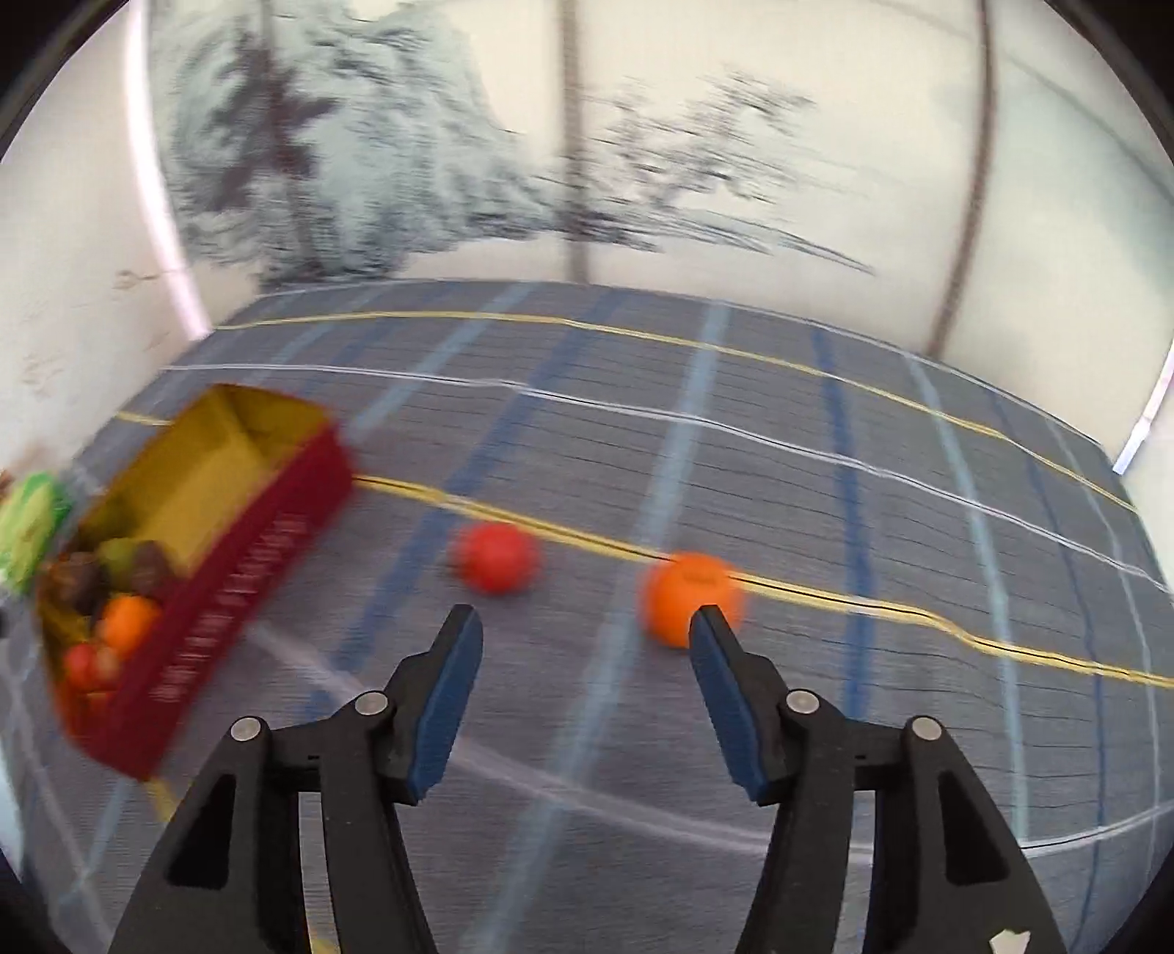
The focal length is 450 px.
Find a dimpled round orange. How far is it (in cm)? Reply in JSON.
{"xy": [682, 584], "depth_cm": 16.0}
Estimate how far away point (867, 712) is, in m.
0.143
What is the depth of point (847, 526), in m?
0.211
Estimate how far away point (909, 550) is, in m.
0.197
